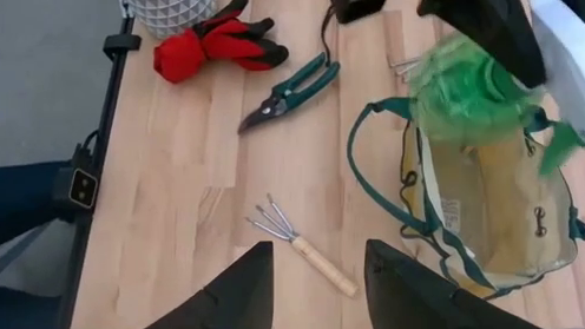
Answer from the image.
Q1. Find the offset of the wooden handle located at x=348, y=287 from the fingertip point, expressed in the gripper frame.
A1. right 60 millimeters, down 198 millimeters, forward 270 millimeters

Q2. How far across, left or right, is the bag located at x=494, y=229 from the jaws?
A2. right 222 millimeters

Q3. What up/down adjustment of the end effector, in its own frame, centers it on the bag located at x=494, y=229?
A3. down 134 millimeters

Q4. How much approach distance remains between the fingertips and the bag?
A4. approx. 287 millimeters

